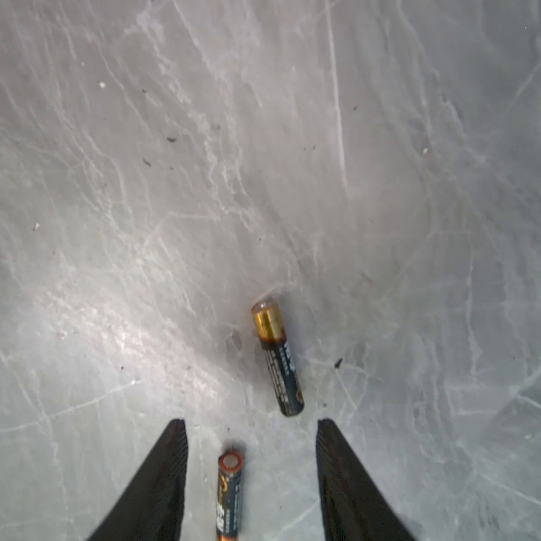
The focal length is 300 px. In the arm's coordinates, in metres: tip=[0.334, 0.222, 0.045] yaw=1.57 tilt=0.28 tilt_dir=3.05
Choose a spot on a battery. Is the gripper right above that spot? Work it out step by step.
Battery: pixel (265, 310)
Going straight down, the gripper lands at: (251, 377)
Offset right in the image ≈ 0.006 m
Offset up in the image ≈ 0.030 m
Image right, in the arm's axes = (cos(yaw), sin(yaw)) = (cos(1.57), sin(1.57)) = (0.001, 1.000)
Image up, in the arm's axes = (-sin(yaw), cos(yaw)) = (-1.000, 0.001)
Move = offset right × image right + offset up × image up = 0.006 × (0.001, 1.000) + 0.030 × (-1.000, 0.001) = (-0.030, 0.006) m
New position = tip + move = (0.334, 0.222) + (-0.030, 0.006) = (0.304, 0.228) m
Distance to move = √((-0.030)² + 0.006²) = 0.031 m
Lined up (within 0.02 m)? 0.031 ≥ 0.02, so no
